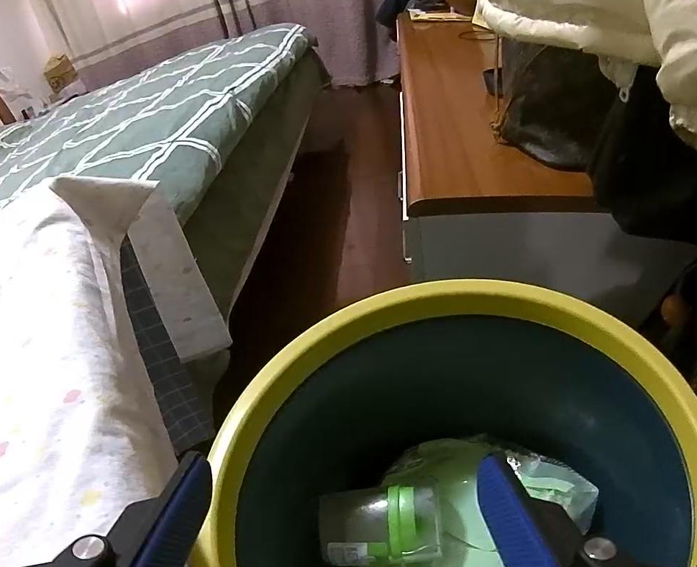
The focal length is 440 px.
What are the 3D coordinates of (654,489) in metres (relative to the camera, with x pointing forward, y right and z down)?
(0.167, 0.158, 0.098)

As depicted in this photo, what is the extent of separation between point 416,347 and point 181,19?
3.095 meters

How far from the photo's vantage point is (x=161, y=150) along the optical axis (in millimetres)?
876

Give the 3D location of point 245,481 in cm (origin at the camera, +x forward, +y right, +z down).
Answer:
(18.8, -4.8, 9.1)

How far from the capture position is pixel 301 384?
0.731ft

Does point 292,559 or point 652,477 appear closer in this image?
point 652,477

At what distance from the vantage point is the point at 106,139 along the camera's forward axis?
1130mm

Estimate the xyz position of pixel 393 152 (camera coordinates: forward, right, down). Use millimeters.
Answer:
(2006, 210, -619)

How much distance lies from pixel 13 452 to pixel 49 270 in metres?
0.139

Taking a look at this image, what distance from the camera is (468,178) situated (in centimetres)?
56.2

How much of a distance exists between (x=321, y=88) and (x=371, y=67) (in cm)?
76.0

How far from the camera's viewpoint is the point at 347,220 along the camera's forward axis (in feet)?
5.486

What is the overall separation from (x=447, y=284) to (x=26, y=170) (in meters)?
1.657

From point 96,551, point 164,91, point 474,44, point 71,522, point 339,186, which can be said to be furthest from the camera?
point 339,186

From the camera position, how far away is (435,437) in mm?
281

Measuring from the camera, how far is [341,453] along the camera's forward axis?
252 millimetres

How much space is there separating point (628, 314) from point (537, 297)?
51.3 centimetres

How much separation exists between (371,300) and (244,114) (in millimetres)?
1029

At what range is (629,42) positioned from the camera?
188 millimetres

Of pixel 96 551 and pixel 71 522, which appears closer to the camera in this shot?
pixel 96 551

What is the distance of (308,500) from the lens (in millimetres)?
234

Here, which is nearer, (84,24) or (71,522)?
(71,522)

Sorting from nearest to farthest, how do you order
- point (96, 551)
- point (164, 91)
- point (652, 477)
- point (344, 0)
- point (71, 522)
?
point (96, 551) → point (71, 522) → point (652, 477) → point (164, 91) → point (344, 0)
